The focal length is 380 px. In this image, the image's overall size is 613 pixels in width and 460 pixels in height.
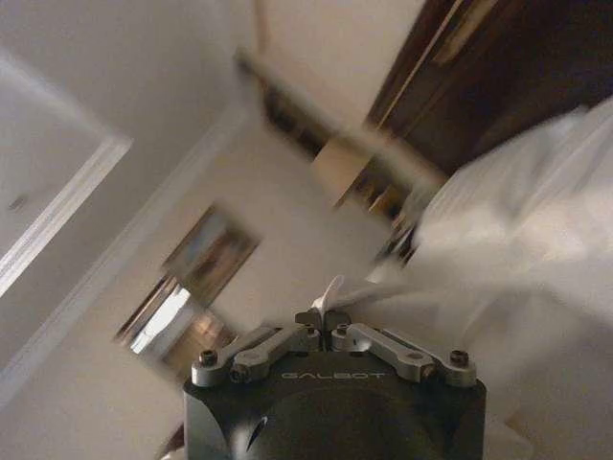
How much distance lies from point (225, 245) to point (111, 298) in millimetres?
1177

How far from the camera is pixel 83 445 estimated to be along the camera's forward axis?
10.586 ft

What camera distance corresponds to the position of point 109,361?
337.2cm

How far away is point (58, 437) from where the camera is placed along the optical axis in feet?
10.596

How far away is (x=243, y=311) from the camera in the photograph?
3.532 m

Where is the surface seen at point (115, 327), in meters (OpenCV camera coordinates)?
(-1.733, 0.878, 3.466)

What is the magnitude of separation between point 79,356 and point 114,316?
1.475ft

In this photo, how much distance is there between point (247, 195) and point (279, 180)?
370mm

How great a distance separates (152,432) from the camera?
3.213m

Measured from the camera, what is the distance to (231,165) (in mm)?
3893

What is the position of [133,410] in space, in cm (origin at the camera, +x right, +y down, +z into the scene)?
(-147.7, 156.0, 326.7)

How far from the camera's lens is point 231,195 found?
12.658ft

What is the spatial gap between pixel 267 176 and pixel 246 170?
228 millimetres

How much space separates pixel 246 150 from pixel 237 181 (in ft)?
1.113

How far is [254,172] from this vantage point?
3.922m

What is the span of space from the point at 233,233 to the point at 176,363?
4.278ft

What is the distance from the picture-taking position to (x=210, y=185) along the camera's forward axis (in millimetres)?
3848

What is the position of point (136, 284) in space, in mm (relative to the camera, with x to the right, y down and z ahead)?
(-1581, 492, 3572)
